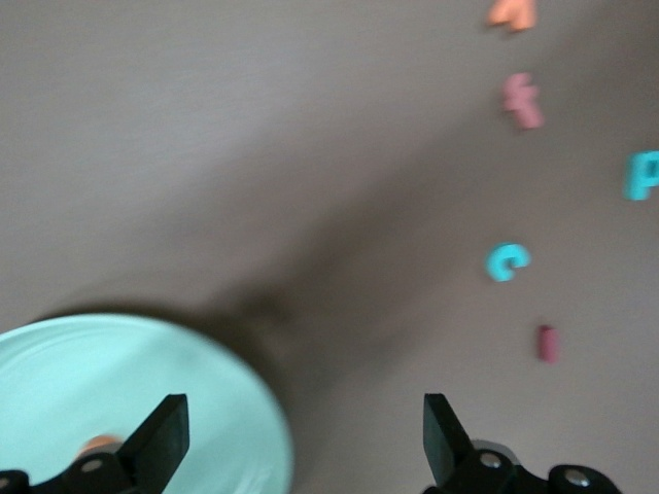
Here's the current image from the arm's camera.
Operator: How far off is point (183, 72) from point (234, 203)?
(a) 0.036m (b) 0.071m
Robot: (b) 0.071m
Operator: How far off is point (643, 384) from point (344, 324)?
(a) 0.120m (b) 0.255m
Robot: (b) 0.255m
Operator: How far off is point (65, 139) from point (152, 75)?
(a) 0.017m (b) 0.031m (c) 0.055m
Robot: (c) 0.055m
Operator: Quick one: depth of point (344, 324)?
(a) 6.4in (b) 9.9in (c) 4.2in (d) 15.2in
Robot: (b) 9.9in
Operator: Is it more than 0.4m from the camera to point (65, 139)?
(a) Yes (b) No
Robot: (b) No
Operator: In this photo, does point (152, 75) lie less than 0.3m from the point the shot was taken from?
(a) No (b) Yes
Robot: (b) Yes
